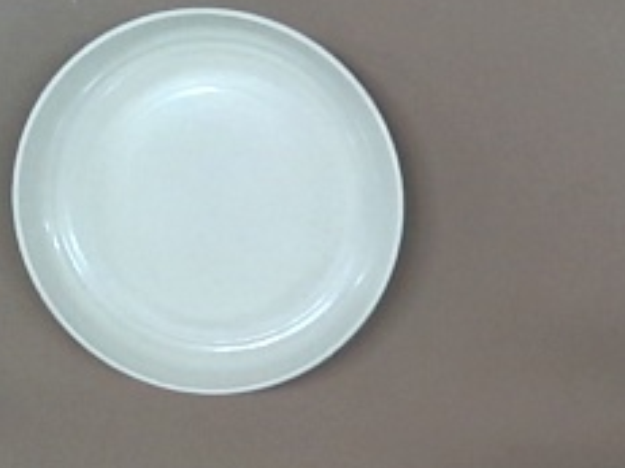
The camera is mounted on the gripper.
The real width of the beige plate is roughly 7.9 inches.
From the lens, the beige plate is about 21.8 inches away.
